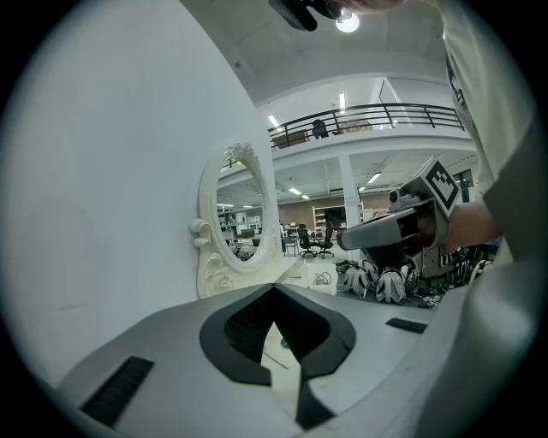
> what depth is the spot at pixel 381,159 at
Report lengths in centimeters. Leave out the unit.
288.0
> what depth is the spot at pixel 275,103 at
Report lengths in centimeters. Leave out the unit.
361.4
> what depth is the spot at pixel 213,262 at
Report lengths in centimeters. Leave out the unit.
44.4
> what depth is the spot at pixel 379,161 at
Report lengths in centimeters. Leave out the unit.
304.3
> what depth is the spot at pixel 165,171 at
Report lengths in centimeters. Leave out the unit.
33.8
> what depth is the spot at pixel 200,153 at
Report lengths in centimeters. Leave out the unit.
47.0
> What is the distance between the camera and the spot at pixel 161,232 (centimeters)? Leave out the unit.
32.0
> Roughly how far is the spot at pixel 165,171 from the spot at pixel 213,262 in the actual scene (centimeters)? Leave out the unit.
36.0
